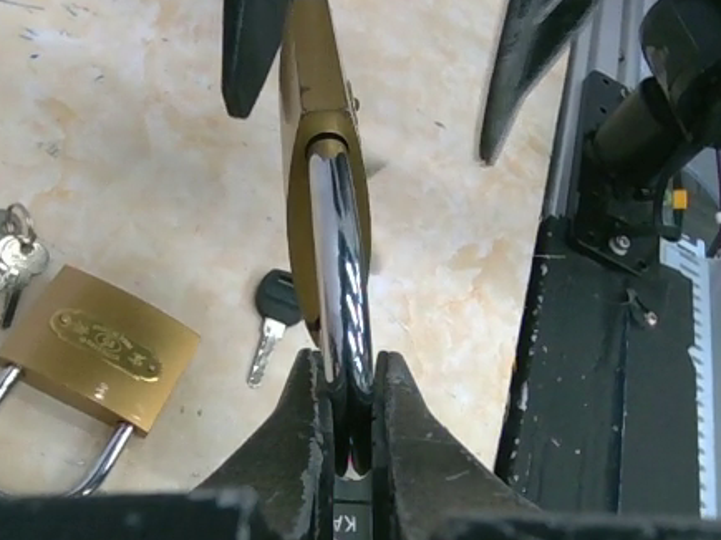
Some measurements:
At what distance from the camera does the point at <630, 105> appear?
48.3cm
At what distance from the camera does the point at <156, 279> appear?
33.6cm
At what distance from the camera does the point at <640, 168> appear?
48.9cm
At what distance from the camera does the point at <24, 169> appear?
33.8cm
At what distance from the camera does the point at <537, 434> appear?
37.5cm
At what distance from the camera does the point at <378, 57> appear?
49.5cm
